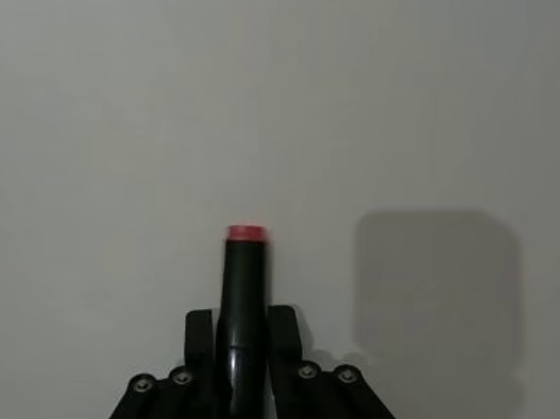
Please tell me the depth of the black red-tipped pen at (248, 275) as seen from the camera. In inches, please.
Somewhere near 7.0 inches.
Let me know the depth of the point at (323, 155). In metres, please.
Looks like 0.206 metres.
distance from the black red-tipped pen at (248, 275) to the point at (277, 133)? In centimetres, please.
5.7 centimetres
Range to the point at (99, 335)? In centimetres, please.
Estimated at 19.3 centimetres.
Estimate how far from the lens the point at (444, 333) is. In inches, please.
The point at (444, 333) sits about 7.8 inches away.
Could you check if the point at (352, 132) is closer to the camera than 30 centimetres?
yes
